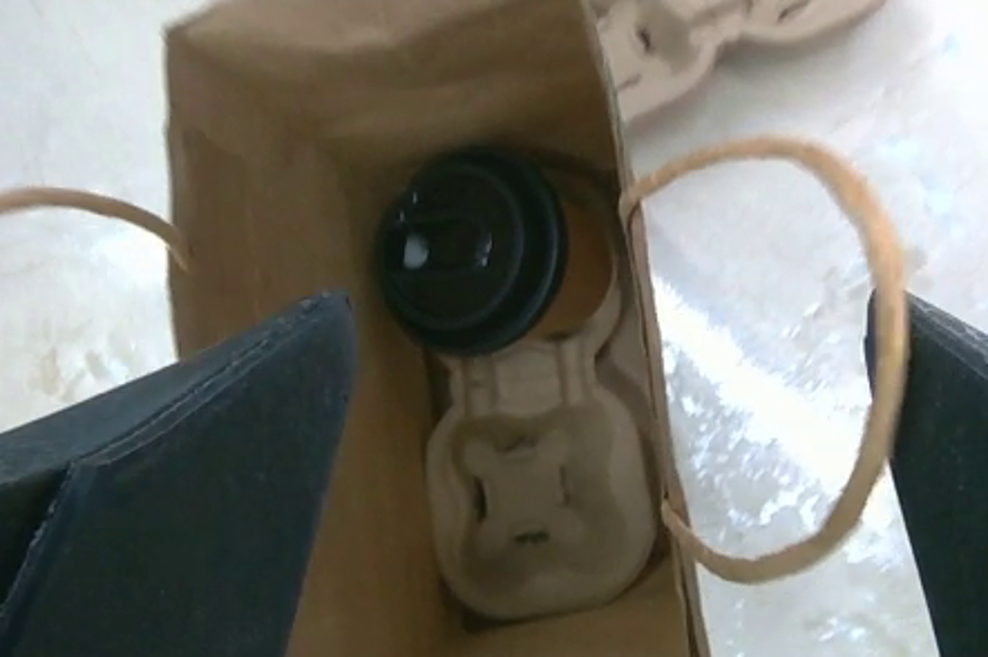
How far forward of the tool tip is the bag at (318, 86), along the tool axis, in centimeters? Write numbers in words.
Thirteen centimetres
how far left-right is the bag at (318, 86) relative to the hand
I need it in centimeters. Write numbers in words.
Nine centimetres to the left
